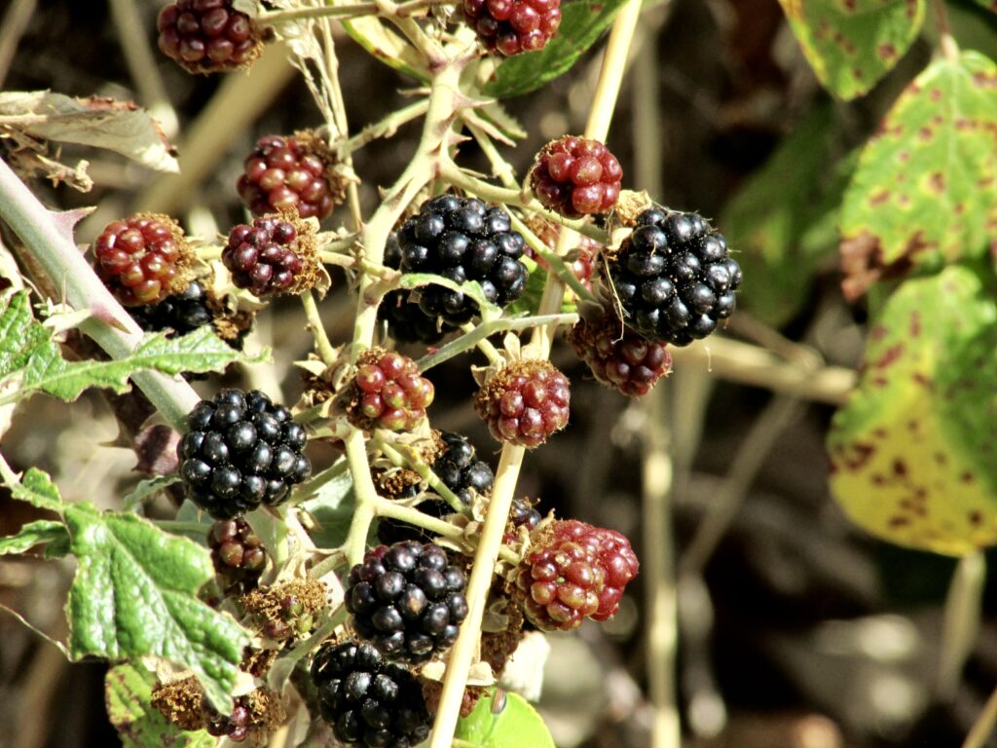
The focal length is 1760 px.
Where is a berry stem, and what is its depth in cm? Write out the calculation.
Position in the image: (488, 332)
Edges: (416, 362), (575, 315)
Size in the image = √((575 − 416)² + (362 − 315)²) = 166 px
Real size ≈ 2.2 cm
Depth = focal length × real size / size in the image = 1760 × 2.2 / 166 = 23.3 cm
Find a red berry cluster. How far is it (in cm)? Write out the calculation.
Position in the image: (574, 575)
Edges: (523, 607), (628, 542)
Size in the image = √((628 − 523)² + (607 − 542)²) = 123 px
Real size ≈ 1.6 cm
Depth = focal length × real size / size in the image = 1760 × 1.6 / 123 = 22.9 cm
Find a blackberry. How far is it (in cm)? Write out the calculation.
Position in the image: (674, 278)
Edges: (653, 208), (693, 339)
Size in the image = √((693 − 653)² + (339 − 208)²) = 137 px
Real size ≈ 1.8 cm
Depth = focal length × real size / size in the image = 1760 × 1.8 / 137 = 23.1 cm
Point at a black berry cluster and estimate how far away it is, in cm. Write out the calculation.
Position in the image: (461, 256)
Edges: (418, 214), (512, 301)
Size in the image = √((512 − 418)² + (301 − 214)²) = 128 px
Real size ≈ 1.7 cm
Depth = focal length × real size / size in the image = 1760 × 1.7 / 128 = 23.4 cm
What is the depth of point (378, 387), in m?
0.22
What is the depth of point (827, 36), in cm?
31.8
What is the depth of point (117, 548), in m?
0.22
